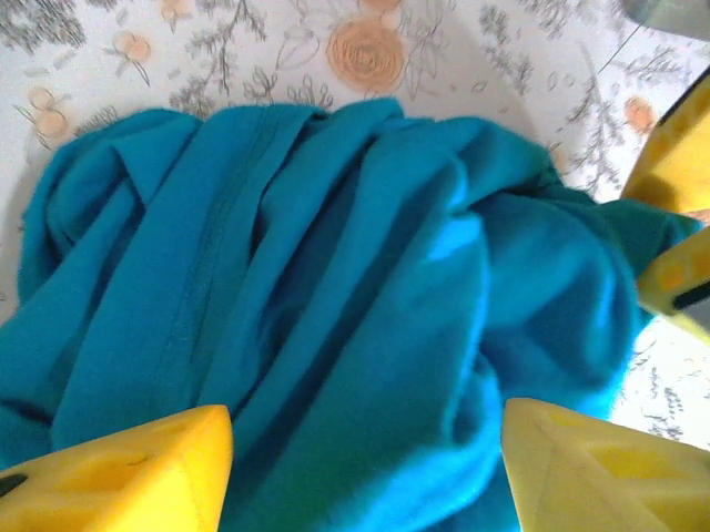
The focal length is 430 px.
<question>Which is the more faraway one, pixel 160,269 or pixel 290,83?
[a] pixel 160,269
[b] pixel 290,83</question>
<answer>b</answer>
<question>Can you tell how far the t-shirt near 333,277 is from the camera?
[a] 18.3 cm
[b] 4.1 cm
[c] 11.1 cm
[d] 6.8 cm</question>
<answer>c</answer>
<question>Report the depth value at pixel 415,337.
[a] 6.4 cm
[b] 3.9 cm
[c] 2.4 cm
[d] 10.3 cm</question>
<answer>d</answer>
